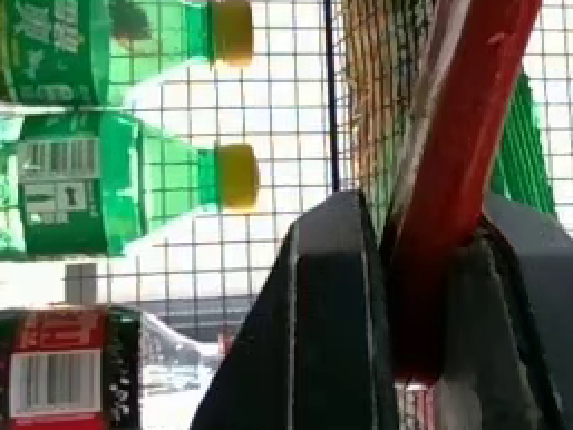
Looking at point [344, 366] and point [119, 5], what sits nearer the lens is point [344, 366].
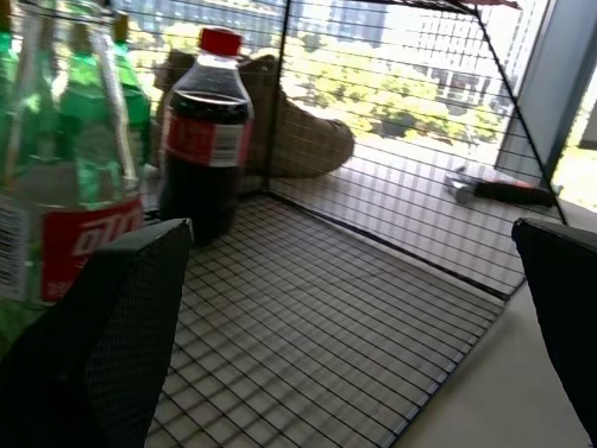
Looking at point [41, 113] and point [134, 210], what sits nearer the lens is point [41, 113].
